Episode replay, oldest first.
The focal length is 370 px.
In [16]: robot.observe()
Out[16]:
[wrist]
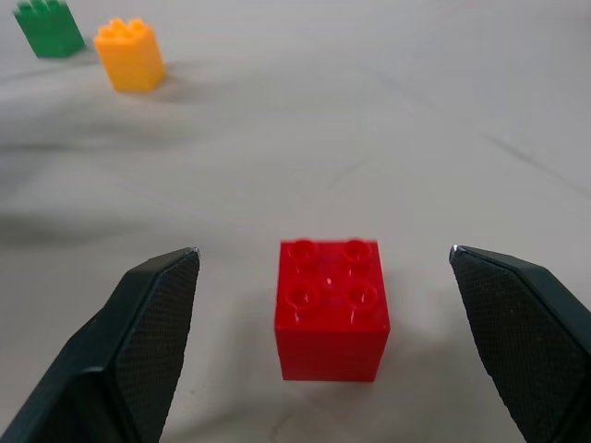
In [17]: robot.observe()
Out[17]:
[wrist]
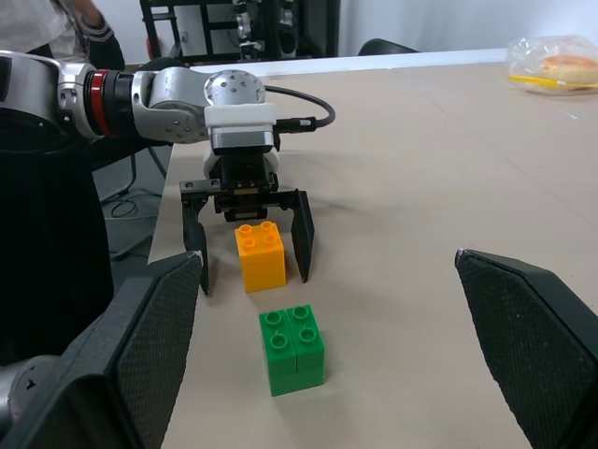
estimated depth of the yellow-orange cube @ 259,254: 24.2 centimetres
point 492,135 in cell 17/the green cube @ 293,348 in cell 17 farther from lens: point 492,135 in cell 17
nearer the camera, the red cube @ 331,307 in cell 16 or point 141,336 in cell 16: point 141,336 in cell 16
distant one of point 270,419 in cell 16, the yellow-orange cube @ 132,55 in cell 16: the yellow-orange cube @ 132,55 in cell 16
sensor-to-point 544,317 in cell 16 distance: 6.5 centimetres
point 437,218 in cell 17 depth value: 33.0 centimetres
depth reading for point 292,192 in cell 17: 29.4 centimetres
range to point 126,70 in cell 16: 25.5 centimetres
